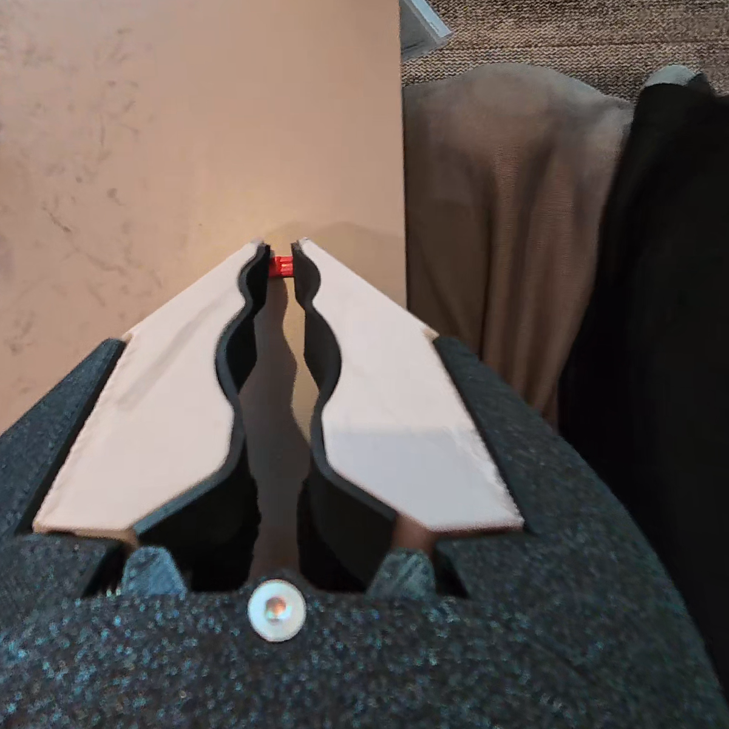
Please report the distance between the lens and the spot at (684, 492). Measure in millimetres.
173 millimetres

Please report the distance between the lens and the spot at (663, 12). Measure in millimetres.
942 millimetres

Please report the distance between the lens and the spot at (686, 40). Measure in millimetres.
943 millimetres

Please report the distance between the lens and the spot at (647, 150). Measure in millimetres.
228 millimetres

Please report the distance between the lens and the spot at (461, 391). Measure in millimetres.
89 millimetres

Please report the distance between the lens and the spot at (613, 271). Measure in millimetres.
224 millimetres

